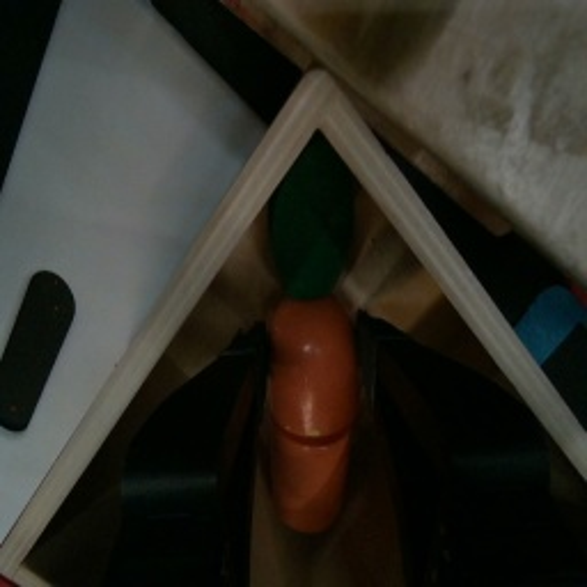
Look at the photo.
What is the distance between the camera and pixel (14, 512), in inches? 7.8
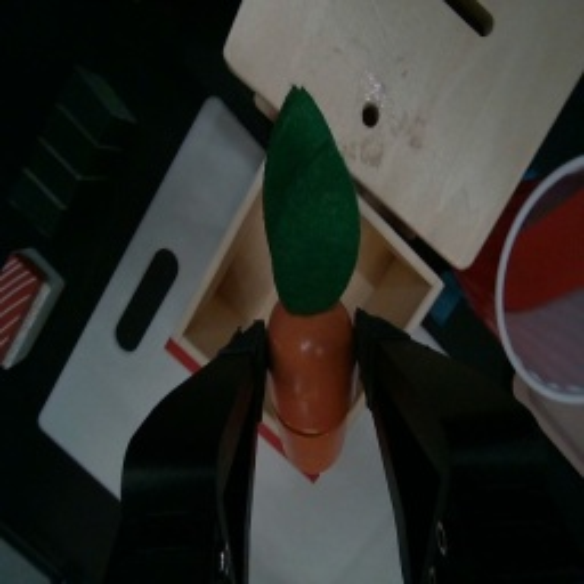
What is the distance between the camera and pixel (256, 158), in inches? 10.9
